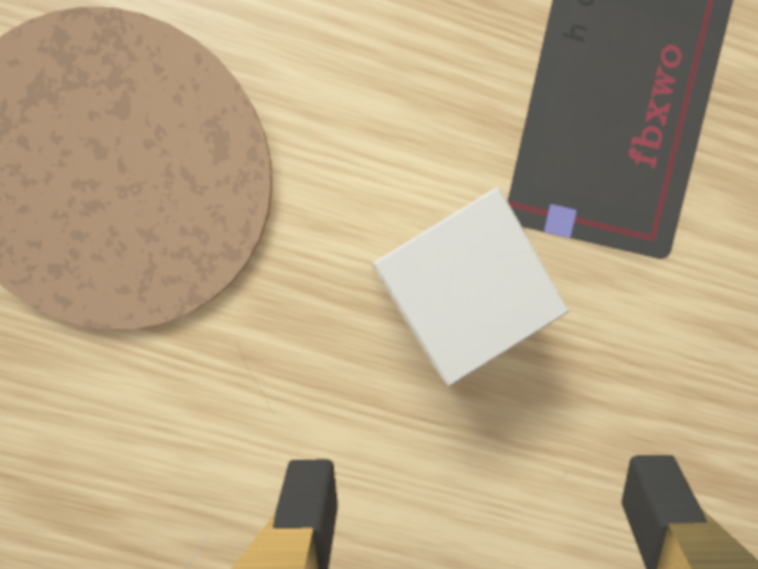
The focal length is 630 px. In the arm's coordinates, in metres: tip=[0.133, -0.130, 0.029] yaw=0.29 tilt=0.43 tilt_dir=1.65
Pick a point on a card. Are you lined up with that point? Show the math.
Card: pixel (618, 114)
Going straight down, the gripper lands at: (441, 412)
Error right in the picture ≈ 0.054 m
Error up in the picture ≈ 0.089 m
Picture right, in the arm's axes = (cos(yaw), sin(yaw)) = (cos(0.29), sin(0.29)) = (0.958, 0.286)
Picture up, in the arm's axes = (-sin(yaw), cos(yaw)) = (-0.286, 0.958)
Move = error right × picture right + error up × picture up = 0.054 × (0.958, 0.286) + 0.089 × (-0.286, 0.958) = (0.026, 0.101) m
Target = tip + move = (0.133, -0.130) + (0.026, 0.101) = (0.159, -0.029) m
Distance to move = √(0.026² + 0.101²) = 0.104 m
Lined up (within 0.02 m)? 0.104 ≥ 0.02, so no
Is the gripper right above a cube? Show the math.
Cube: pixel (471, 286)
Going straight down, the gripper lands at: (441, 412)
Error right in the picture ≈ 0.003 m
Error up in the picture ≈ 0.039 m
Picture right, in the arm's axes = (cos(yaw), sin(yaw)) = (cos(0.29), sin(0.29)) = (0.958, 0.286)
Picture up, in the arm's axes = (-sin(yaw), cos(yaw)) = (-0.286, 0.958)
Move = error right × picture right + error up × picture up = 0.003 × (0.958, 0.286) + 0.039 × (-0.286, 0.958) = (-0.008, 0.038) m
Target = tip + move = (0.133, -0.130) + (-0.008, 0.038) = (0.125, -0.092) m
Distance to move = √((-0.008)² + 0.038²) = 0.039 m
Lined up (within 0.02 m)? 0.039 ≥ 0.02, so no
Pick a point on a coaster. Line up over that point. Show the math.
Coaster: pixel (108, 168)
Going straight down, the gripper lands at: (441, 412)
Error right in the picture ≈ -0.092 m
Error up in the picture ≈ 0.072 m
Picture right, in the arm's axes = (cos(yaw), sin(yaw)) = (cos(0.29), sin(0.29)) = (0.958, 0.286)
Picture up, in the arm's axes = (-sin(yaw), cos(yaw)) = (-0.286, 0.958)
Move = error right × picture right + error up × picture up = -0.092 × (0.958, 0.286) + 0.072 × (-0.286, 0.958) = (-0.109, 0.043) m
Target = tip + move = (0.133, -0.130) + (-0.109, 0.043) = (0.024, -0.087) m
Distance to move = √((-0.109)² + 0.043²) = 0.117 m
Lined up before the move (within 0.02 m)? 0.117 ≥ 0.02, so no
